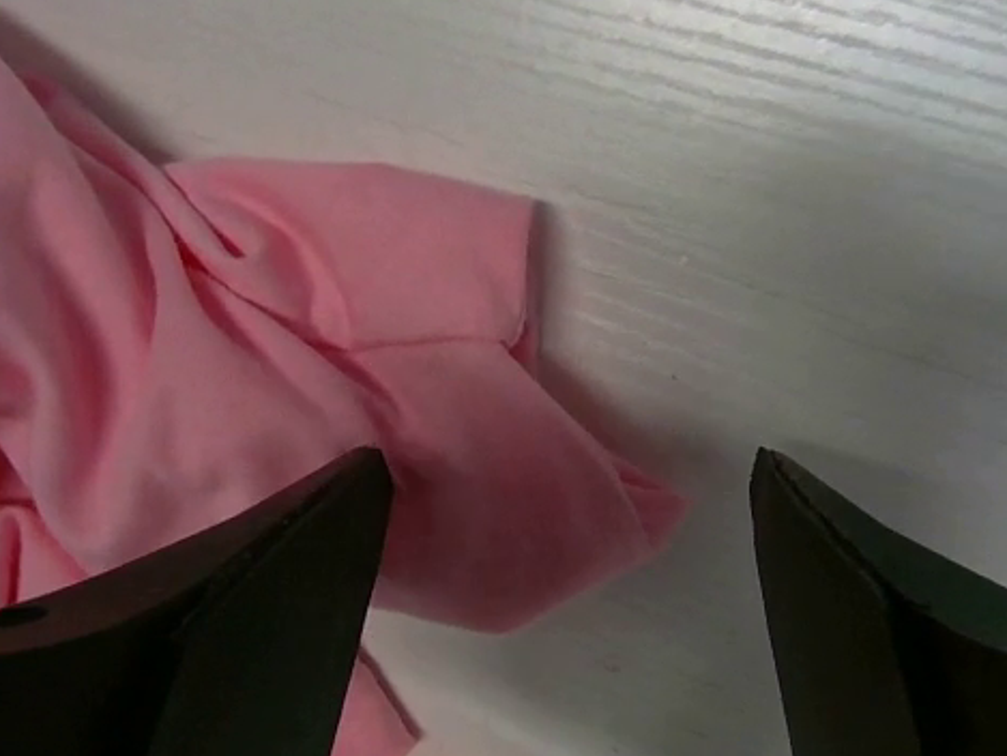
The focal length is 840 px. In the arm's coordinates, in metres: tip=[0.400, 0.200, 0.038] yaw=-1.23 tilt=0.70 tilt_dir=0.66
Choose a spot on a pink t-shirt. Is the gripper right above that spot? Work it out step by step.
Pink t-shirt: at (177, 342)
Going straight down, the gripper lands at: (568, 469)
Error right in the image ≈ -0.066 m
Error up in the image ≈ 0.022 m
Image right, in the arm's axes = (cos(yaw), sin(yaw)) = (cos(-1.23), sin(-1.23)) = (0.334, -0.942)
Image up, in the arm's axes = (-sin(yaw), cos(yaw)) = (0.942, 0.334)
Move = error right · image right + error up · image up = -0.066 · (0.334, -0.942) + 0.022 · (0.942, 0.334) = (-0.001, 0.070) m
Target = tip + move = (0.400, 0.200) + (-0.001, 0.070) = (0.399, 0.270) m
Distance to move = √((-0.001)² + 0.070²) = 0.070 m
Lined up (within 0.02 m)? 0.070 ≥ 0.02, so no
